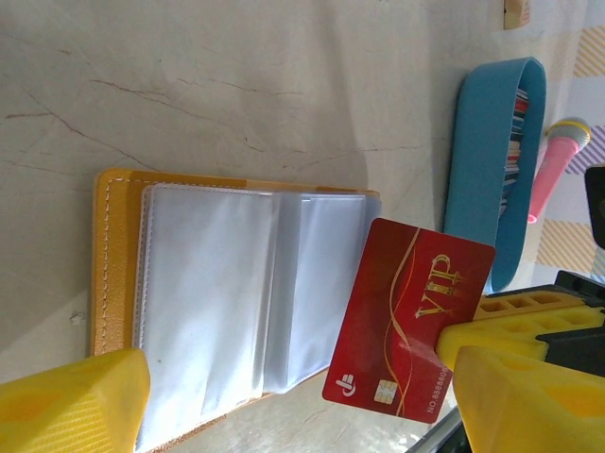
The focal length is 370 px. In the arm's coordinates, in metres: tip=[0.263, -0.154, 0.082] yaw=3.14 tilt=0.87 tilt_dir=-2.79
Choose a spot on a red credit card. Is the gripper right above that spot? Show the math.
Red credit card: at (421, 278)
Going straight down, the gripper lands at: (178, 308)
Offset right in the picture ≈ 0.082 m
Offset up in the picture ≈ 0.001 m
Picture right, in the arm's axes = (cos(yaw), sin(yaw)) = (cos(3.14), sin(3.14)) = (-1.000, 0.002)
Picture up, in the arm's axes = (-sin(yaw), cos(yaw)) = (-0.002, -1.000)
Move = offset right · picture right + offset up · picture up = 0.082 · (-1.000, 0.002) + 0.001 · (-0.002, -1.000) = (-0.082, -0.001) m
New position = tip + move = (0.263, -0.154) + (-0.082, -0.001) = (0.181, -0.155) m
Distance to move = √((-0.082)² + (-0.001)²) = 0.082 m
Lined up (within 0.02 m)? 0.082 ≥ 0.02, so no
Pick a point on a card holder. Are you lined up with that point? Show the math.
Card holder: at (247, 271)
Going straight down, the gripper lands at: (178, 308)
Offset right in the picture ≈ 0.032 m
Offset up in the picture ≈ 0.006 m
Picture right, in the arm's axes = (cos(yaw), sin(yaw)) = (cos(3.14), sin(3.14)) = (-1.000, 0.002)
Picture up, in the arm's axes = (-sin(yaw), cos(yaw)) = (-0.002, -1.000)
Move = offset right · picture right + offset up · picture up = 0.032 · (-1.000, 0.002) + 0.006 · (-0.002, -1.000) = (-0.032, -0.006) m
New position = tip + move = (0.263, -0.154) + (-0.032, -0.006) = (0.231, -0.160) m
Distance to move = √((-0.032)² + (-0.006)²) = 0.033 m
Lined up (within 0.02 m)? 0.033 ≥ 0.02, so no
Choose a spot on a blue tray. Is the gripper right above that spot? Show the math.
Blue tray: at (486, 103)
Going straight down, the gripper lands at: (178, 308)
Offset right in the picture ≈ 0.240 m
Offset up in the picture ≈ 0.091 m
Picture right, in the arm's axes = (cos(yaw), sin(yaw)) = (cos(3.14), sin(3.14)) = (-1.000, 0.002)
Picture up, in the arm's axes = (-sin(yaw), cos(yaw)) = (-0.002, -1.000)
Move = offset right · picture right + offset up · picture up = 0.240 · (-1.000, 0.002) + 0.091 · (-0.002, -1.000) = (-0.240, -0.091) m
New position = tip + move = (0.263, -0.154) + (-0.240, -0.091) = (0.023, -0.245) m
Distance to move = √((-0.240)² + (-0.091)²) = 0.257 m
Lined up (within 0.02 m)? 0.257 ≥ 0.02, so no
